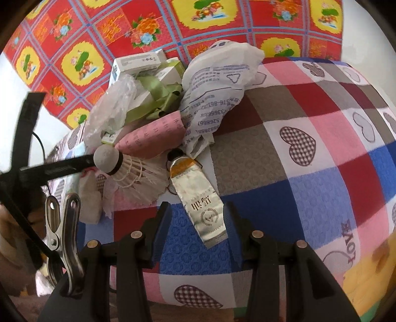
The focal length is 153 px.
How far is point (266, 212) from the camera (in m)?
0.132
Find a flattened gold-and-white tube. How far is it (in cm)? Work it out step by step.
Position in the image: (198, 198)
Opposite edges: (182, 205), (214, 188)
Size in the image = sqrt((214 - 182)^2 + (205 - 188)^2) = 36 px
Physical size ≈ 3.7 cm
Depth = focal length * physical size / size in the image = 153 * 3.7 / 36 = 15.7 cm
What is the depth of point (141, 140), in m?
0.143
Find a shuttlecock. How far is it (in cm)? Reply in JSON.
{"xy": [131, 173], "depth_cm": 14.2}
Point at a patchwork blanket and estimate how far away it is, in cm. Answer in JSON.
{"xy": [309, 173], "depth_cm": 13.3}
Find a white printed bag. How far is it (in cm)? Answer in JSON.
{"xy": [218, 94], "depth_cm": 13.8}
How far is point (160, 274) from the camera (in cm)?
12.7
